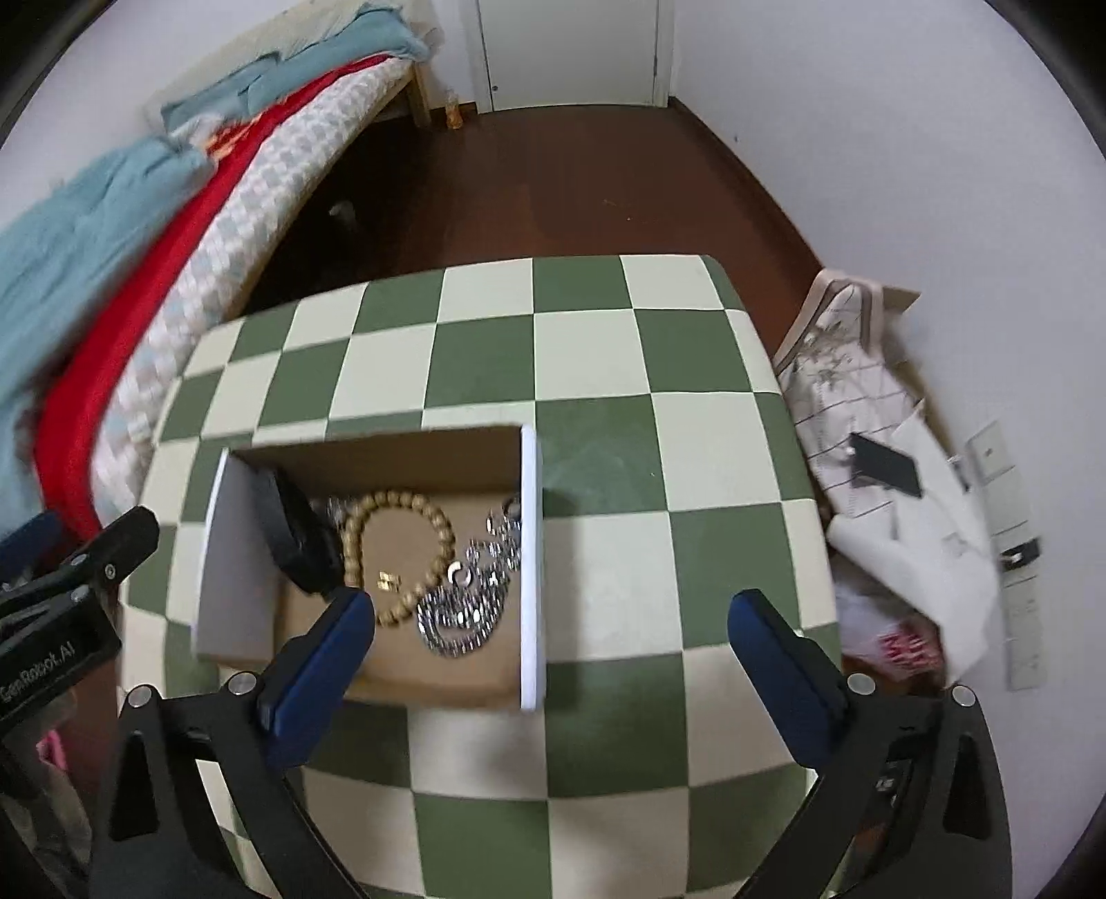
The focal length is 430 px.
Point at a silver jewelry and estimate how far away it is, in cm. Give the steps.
Position in the image: (470, 597)
Endpoints: (456, 559), (505, 598)
Size in pixels = √((505 - 456)² + (598 - 559)²) = 63 px
True size ≈ 3.4 cm
Distance = focal length · true size / size in pixels = 430 · 3.4 / 63 = 23.2 cm
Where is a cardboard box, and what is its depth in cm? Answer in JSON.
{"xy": [247, 610], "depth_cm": 19.0}
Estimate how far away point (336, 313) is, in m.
0.321
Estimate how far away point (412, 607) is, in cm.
21.5
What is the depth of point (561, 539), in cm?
23.3
